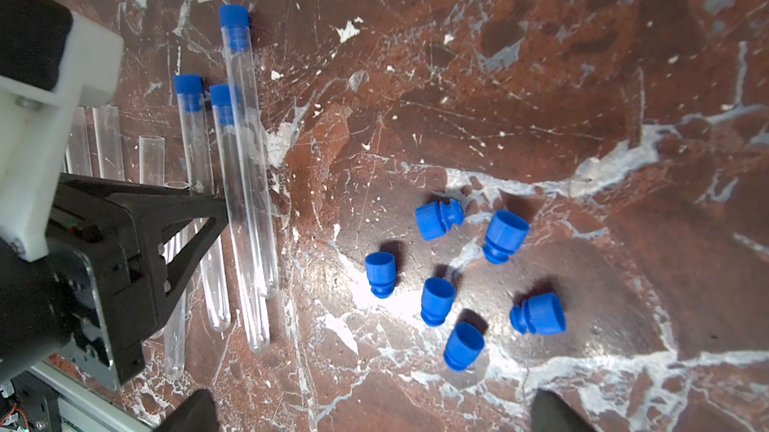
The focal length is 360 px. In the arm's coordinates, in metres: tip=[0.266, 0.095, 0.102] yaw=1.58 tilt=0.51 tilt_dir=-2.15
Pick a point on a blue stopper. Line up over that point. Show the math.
Blue stopper: at (508, 230)
Where the gripper would land: (454, 273)
Gap right in the picture ≈ 0.025 m
Gap up in the picture ≈ 0.028 m
Picture right, in the arm's axes = (cos(yaw), sin(yaw)) = (cos(1.58), sin(1.58)) = (-0.009, 1.000)
Picture up, in the arm's axes = (-sin(yaw), cos(yaw)) = (-1.000, -0.009)
Move = gap right * picture right + gap up * picture up = 0.025 * (-0.009, 1.000) + 0.028 * (-1.000, -0.009) = (-0.028, 0.025) m
Goal = tip + move = (0.266, 0.095) + (-0.028, 0.025) = (0.238, 0.120) m
Distance to move = sqrt((-0.028)^2 + 0.025^2) = 0.038 m
Lined up before moving (within 0.02 m)? 0.038 >= 0.02, so no
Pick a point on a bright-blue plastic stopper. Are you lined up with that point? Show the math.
Bright-blue plastic stopper: at (537, 316)
Where the gripper would land: (454, 273)
Gap right in the picture ≈ 0.039 m
Gap up in the picture ≈ -0.006 m
Picture right, in the arm's axes = (cos(yaw), sin(yaw)) = (cos(1.58), sin(1.58)) = (-0.009, 1.000)
Picture up, in the arm's axes = (-sin(yaw), cos(yaw)) = (-1.000, -0.009)
Move = gap right * picture right + gap up * picture up = 0.039 * (-0.009, 1.000) + (-0.006) * (-1.000, -0.009) = (0.006, 0.039) m
Goal = tip + move = (0.266, 0.095) + (0.006, 0.039) = (0.272, 0.134) m
Distance to move = sqrt(0.006^2 + 0.039^2) = 0.039 m
Lined up (within 0.02 m)? 0.039 >= 0.02, so no
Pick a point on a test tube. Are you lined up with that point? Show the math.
Test tube: at (242, 228)
Where the gripper would land: (454, 273)
Gap right in the picture ≈ -0.135 m
Gap up in the picture ≈ 0.008 m
Picture right, in the arm's axes = (cos(yaw), sin(yaw)) = (cos(1.58), sin(1.58)) = (-0.009, 1.000)
Picture up, in the arm's axes = (-sin(yaw), cos(yaw)) = (-1.000, -0.009)
Move = gap right * picture right + gap up * picture up = -0.135 * (-0.009, 1.000) + 0.008 * (-1.000, -0.009) = (-0.007, -0.135) m
Goal = tip + move = (0.266, 0.095) + (-0.007, -0.135) = (0.259, -0.040) m
Distance to move = sqrt((-0.007)^2 + (-0.135)^2) = 0.135 m
Lined up (within 0.02 m)? 0.135 >= 0.02, so no
